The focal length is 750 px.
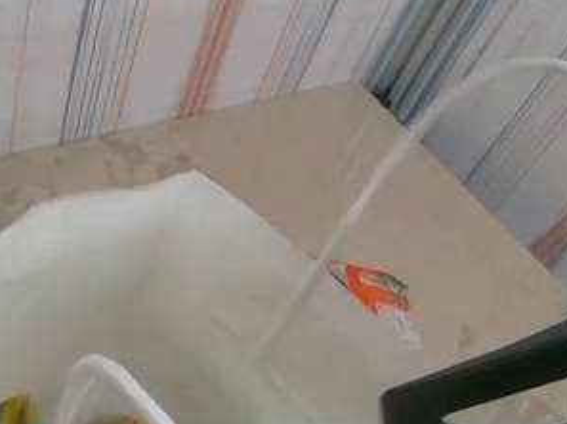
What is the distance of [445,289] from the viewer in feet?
2.25

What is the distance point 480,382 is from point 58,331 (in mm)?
167

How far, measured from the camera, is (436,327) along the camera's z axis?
64.6 centimetres

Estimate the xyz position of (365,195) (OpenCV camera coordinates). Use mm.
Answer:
(75, -14, 708)

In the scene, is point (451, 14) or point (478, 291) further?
point (451, 14)

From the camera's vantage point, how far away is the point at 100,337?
30.4cm

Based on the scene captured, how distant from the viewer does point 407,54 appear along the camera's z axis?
87.4 centimetres

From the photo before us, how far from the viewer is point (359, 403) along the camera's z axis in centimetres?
26.8

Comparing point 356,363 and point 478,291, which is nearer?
point 356,363

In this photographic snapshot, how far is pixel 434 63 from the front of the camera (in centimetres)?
87.3

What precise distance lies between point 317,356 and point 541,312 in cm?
49.7

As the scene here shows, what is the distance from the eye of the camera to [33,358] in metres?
0.28

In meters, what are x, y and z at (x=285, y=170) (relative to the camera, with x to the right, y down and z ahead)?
(0.000, -0.038, 0.719)

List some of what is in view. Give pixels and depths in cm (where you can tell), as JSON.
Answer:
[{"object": "white paper carrier bag", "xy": [172, 260], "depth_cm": 29.0}, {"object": "tiny orange foil packet", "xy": [373, 289]}]

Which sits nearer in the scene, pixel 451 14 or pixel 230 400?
pixel 230 400

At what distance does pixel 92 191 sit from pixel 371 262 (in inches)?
9.91

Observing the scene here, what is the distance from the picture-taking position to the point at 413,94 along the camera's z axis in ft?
2.95

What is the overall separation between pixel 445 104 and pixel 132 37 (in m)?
0.39
